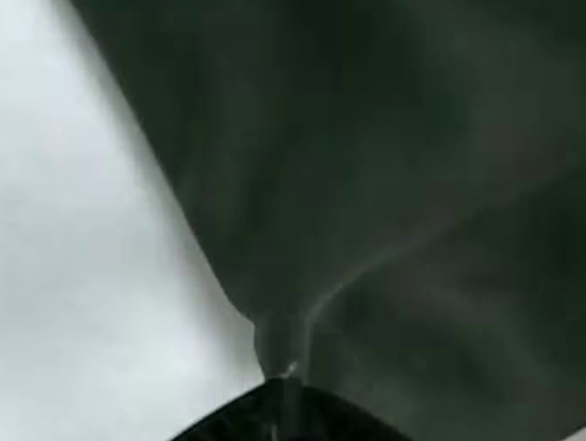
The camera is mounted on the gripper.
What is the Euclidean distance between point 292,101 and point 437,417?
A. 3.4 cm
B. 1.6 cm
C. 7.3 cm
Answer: C. 7.3 cm
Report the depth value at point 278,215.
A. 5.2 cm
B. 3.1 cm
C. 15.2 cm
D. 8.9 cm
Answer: C. 15.2 cm
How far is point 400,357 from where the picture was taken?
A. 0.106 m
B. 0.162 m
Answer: B. 0.162 m
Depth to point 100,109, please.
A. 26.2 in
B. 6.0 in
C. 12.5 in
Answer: B. 6.0 in
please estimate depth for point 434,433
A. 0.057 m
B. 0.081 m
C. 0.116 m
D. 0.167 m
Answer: D. 0.167 m
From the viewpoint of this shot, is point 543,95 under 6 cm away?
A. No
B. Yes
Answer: A. No
